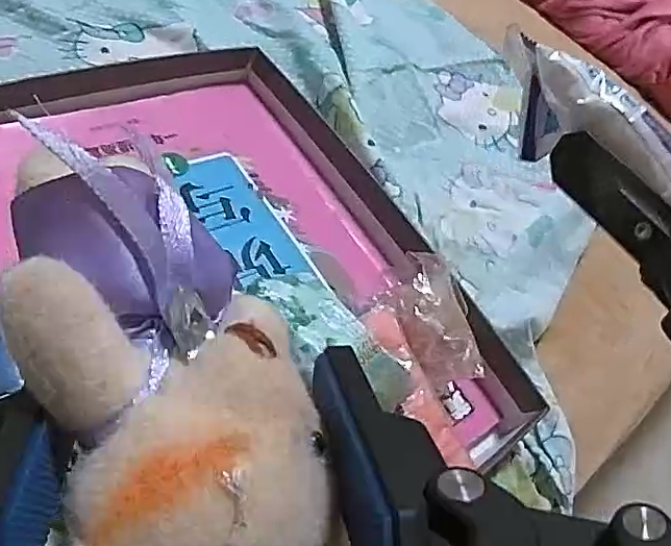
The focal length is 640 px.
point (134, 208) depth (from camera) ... 105 millimeters.
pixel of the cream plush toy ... (196, 471)
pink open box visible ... True.
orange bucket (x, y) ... Not in view.
